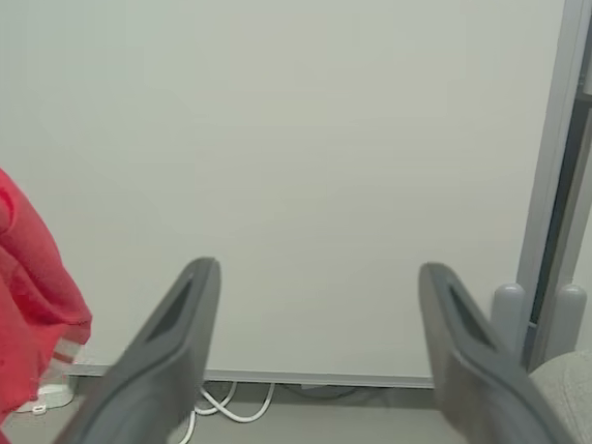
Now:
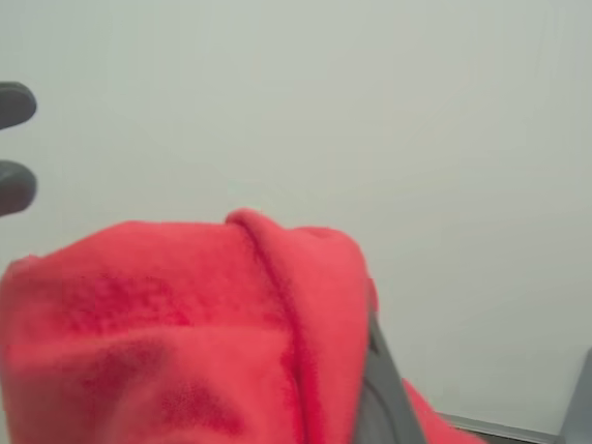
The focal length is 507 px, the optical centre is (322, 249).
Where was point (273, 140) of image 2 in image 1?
[176, 133]
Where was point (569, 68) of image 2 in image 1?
[439, 39]
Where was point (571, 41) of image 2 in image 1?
[438, 14]
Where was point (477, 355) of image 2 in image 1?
[397, 315]
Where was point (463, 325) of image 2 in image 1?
[380, 289]
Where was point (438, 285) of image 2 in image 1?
[352, 254]
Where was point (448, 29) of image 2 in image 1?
[326, 12]
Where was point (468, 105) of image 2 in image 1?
[354, 81]
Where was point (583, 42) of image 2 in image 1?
[448, 14]
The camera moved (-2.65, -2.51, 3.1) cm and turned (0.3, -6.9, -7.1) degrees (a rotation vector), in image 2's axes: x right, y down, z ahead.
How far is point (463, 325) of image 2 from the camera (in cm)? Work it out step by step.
Match in image 1: (380, 289)
Lens distortion: small
Without the rotation = (380, 289) rotated by (-0.3, 6.9, 7.1) degrees = (437, 303)
Parallax in x = 437 - 463 = -26 px
Pixels from centre = 437 - 322 = 115 px
Depth = (focal length * move right - pixels from centre * move ahead) / parallax = (507 * (-2.65) - 115 * 3.1) / (-26) = (-1343.55 - 356.5) / (-26) = -1700.05 / (-26) = 65.4 cm
